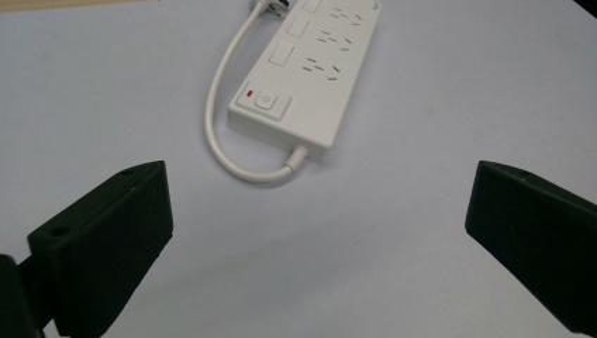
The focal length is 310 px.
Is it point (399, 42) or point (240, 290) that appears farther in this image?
point (399, 42)

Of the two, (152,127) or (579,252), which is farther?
(152,127)

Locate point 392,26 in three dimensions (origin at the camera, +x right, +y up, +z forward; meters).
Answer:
(0.114, 0.171, 0.365)

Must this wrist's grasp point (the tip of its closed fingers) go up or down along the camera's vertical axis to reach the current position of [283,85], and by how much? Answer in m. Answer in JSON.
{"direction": "up", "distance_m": 0.076}

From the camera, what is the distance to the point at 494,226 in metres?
0.084

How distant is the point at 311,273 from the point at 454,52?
12.29 inches

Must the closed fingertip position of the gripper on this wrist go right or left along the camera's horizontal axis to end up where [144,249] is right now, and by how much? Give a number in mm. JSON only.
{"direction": "left", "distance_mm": 50}

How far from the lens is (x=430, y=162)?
0.270 metres

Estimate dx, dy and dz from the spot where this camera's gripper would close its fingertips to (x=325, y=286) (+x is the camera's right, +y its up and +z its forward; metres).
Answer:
(0.009, -0.072, 0.090)

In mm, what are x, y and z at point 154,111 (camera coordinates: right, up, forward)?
(-117, 46, 248)

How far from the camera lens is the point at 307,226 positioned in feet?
0.726

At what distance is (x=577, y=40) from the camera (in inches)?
16.57

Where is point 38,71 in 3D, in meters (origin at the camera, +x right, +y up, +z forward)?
(-0.214, 0.081, 0.250)

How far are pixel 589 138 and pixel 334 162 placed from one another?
11.37 inches

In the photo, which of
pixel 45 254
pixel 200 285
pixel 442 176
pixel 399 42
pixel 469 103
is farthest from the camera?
pixel 399 42

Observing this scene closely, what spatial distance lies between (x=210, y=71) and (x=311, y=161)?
0.129 meters

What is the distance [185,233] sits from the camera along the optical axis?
0.670 ft

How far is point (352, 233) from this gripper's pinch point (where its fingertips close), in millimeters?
123

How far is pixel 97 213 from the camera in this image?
64 mm

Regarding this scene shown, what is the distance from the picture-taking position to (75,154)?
0.219 metres

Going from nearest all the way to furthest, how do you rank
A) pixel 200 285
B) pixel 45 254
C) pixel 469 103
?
pixel 45 254 < pixel 200 285 < pixel 469 103

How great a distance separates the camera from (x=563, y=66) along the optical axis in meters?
0.383

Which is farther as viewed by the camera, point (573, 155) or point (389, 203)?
point (573, 155)

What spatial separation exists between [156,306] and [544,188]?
196mm

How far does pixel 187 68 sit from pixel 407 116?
0.693 feet

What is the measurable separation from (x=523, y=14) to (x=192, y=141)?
1.595ft

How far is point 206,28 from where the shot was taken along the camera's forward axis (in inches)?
12.20
